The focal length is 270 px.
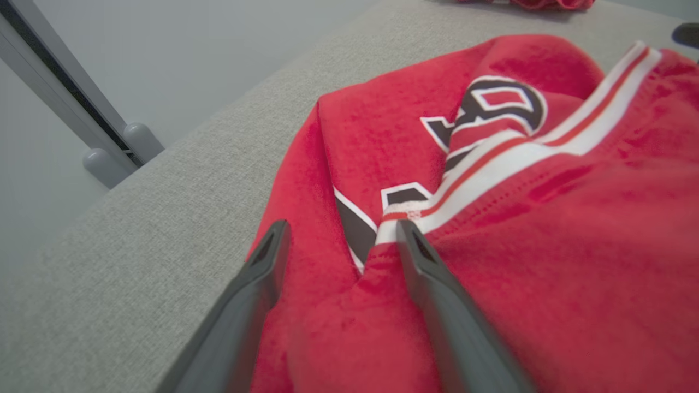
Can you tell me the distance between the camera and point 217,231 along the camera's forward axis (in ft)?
0.464

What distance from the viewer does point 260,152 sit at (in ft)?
0.602

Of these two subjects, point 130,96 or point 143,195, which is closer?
point 143,195

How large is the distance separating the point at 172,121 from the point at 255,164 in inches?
15.82

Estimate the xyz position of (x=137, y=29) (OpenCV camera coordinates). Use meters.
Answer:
(-0.299, -0.253, 0.362)

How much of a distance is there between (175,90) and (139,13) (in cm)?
11.7

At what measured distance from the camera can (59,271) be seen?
5.30 inches

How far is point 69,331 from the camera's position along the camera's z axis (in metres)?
0.113

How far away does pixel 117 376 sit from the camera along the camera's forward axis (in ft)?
0.328

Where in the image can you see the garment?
(546, 246)

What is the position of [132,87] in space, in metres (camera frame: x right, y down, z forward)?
(-0.327, -0.183, 0.392)

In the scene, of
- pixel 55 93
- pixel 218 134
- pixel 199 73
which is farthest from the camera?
pixel 199 73

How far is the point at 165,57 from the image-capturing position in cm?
41.0

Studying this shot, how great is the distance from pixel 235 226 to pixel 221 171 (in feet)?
0.167

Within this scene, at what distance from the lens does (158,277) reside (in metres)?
0.127

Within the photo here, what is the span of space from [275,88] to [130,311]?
20.7 centimetres

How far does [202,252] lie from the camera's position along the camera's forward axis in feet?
0.440

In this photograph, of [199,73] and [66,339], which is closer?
[66,339]
